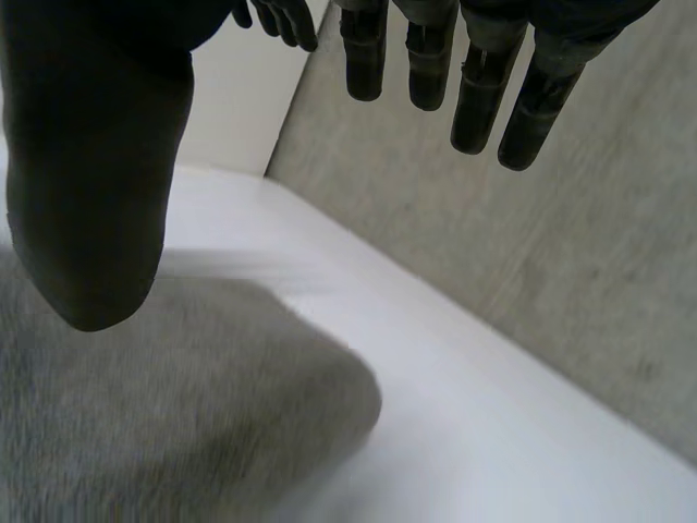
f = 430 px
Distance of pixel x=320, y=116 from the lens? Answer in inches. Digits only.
34.5

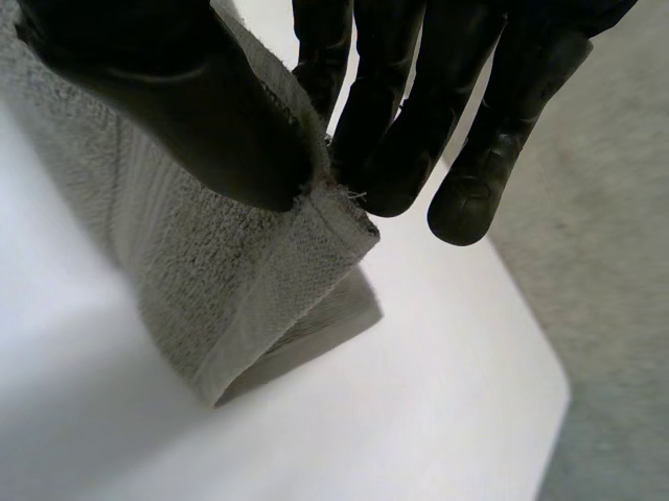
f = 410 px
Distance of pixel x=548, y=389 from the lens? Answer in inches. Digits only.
23.1

